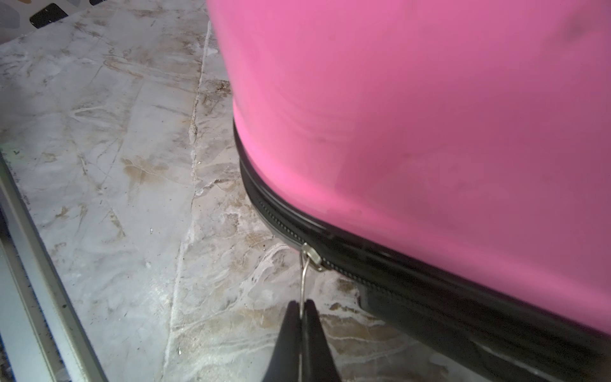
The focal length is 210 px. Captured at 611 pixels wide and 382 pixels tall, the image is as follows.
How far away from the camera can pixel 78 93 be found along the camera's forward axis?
0.967ft

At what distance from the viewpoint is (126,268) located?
7.88 inches

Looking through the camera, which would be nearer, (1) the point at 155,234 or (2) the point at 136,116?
(1) the point at 155,234

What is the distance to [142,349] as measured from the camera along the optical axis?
174mm

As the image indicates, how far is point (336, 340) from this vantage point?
17.5 cm

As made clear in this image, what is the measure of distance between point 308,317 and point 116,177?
0.270 metres

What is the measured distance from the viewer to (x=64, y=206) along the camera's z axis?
0.226m

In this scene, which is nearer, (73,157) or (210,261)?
(210,261)

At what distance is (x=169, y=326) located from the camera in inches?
7.09

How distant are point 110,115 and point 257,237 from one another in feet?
0.841

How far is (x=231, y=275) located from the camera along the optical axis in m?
0.196

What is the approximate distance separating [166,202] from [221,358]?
0.491 ft

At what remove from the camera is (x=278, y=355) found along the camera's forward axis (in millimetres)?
65

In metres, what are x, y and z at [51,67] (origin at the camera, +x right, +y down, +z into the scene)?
(-0.373, -0.172, 0.319)

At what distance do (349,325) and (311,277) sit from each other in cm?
4.7

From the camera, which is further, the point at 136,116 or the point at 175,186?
the point at 136,116

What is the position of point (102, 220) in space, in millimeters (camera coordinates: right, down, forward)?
(-204, 29, 219)

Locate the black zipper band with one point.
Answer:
(396, 280)
